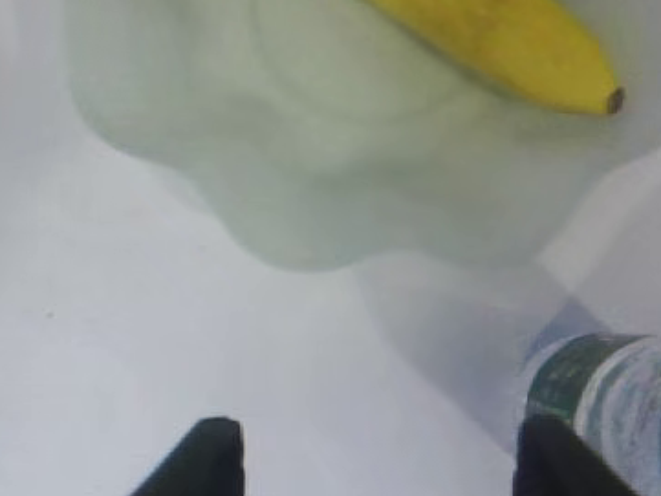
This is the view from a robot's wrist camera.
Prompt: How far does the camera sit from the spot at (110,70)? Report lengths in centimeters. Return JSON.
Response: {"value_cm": 33.7}

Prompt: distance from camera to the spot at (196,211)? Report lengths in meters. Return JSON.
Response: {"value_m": 0.335}

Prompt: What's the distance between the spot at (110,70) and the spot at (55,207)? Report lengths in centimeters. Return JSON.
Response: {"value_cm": 5.4}

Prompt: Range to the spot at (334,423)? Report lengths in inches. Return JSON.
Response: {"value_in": 13.0}

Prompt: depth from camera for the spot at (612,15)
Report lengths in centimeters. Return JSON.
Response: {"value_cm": 32.1}

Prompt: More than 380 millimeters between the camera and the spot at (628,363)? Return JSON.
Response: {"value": false}

